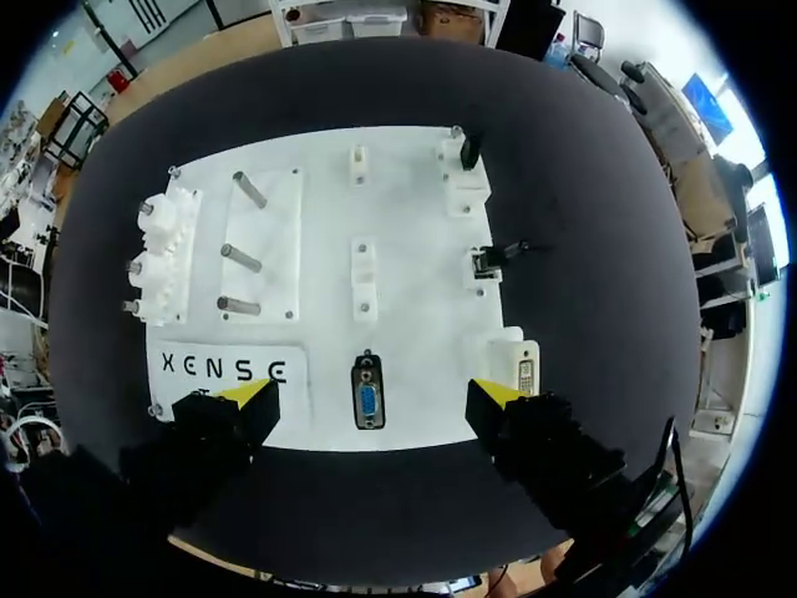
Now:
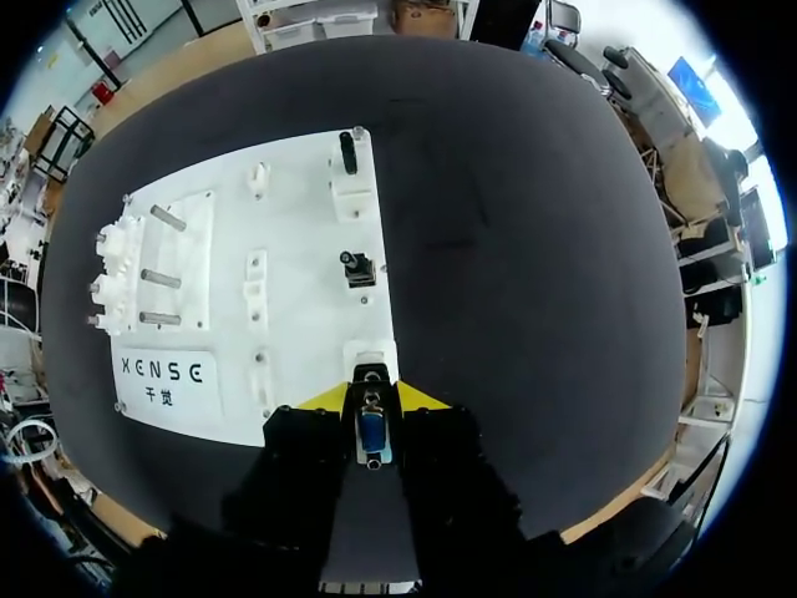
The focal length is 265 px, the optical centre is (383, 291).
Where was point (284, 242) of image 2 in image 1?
[394, 230]
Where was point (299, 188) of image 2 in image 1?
[404, 178]
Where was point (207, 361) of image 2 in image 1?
[294, 359]
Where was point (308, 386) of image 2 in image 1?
[423, 385]
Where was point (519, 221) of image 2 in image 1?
[586, 229]
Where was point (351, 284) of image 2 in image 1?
[476, 276]
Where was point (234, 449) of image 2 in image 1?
[320, 456]
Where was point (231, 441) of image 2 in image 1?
[316, 448]
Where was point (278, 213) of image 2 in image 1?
[384, 200]
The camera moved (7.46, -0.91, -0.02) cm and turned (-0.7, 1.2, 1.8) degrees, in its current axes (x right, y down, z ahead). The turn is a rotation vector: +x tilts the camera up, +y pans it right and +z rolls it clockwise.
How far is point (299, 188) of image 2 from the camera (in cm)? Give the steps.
Same point in image 1: (404, 178)
Lens distortion: too large to triangulate
Estimated depth ≈ 18.8 cm
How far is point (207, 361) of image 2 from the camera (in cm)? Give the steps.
Same point in image 1: (294, 359)
Lens distortion: too large to triangulate
Estimated depth ≈ 16.5 cm
